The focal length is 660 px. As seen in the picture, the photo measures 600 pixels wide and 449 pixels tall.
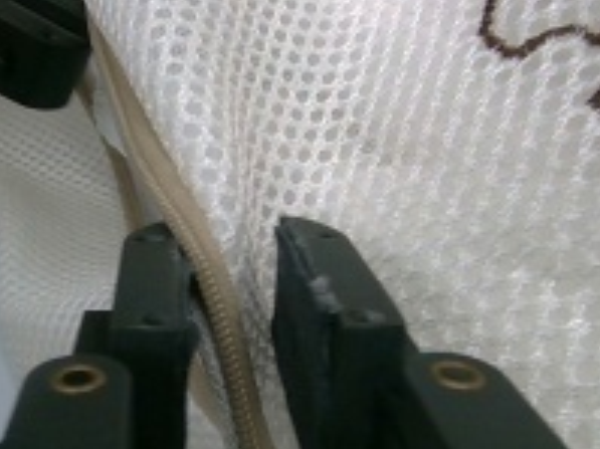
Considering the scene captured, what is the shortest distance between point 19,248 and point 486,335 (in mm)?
162

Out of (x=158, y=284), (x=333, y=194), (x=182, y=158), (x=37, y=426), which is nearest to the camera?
(x=37, y=426)

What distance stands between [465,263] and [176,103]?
0.187ft

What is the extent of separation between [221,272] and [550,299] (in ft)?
0.171

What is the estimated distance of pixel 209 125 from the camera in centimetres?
10.9

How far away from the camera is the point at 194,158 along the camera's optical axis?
105 mm

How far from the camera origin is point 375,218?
0.428 ft

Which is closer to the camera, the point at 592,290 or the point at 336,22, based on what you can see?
the point at 592,290

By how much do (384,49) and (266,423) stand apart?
88 mm

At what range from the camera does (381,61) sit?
14.8 cm

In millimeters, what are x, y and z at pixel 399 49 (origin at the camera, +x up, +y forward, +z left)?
(38, 149, -21)

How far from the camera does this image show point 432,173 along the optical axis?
130 mm

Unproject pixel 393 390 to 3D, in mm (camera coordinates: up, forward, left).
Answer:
(-18, 74, -10)

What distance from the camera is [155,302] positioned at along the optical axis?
7.9 centimetres

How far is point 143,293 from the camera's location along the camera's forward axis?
0.265 ft

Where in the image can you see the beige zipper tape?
[218,332]

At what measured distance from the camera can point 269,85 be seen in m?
0.143
